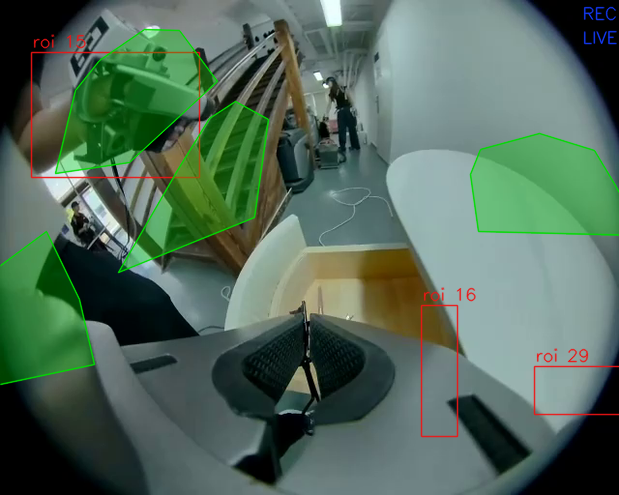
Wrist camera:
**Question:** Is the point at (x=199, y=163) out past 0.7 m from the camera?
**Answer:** no

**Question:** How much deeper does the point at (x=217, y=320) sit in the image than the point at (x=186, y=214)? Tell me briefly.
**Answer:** My estimate is 0.380 m.

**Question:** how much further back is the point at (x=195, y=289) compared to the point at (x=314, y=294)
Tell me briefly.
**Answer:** 0.703 m behind.

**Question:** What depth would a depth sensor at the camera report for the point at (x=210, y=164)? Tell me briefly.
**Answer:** The point at (x=210, y=164) sits about 0.534 m away.

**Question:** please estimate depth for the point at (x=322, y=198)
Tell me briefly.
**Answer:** Maybe 1.632 m.

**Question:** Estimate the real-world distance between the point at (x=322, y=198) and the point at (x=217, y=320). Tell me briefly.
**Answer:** I get 1.539 m.

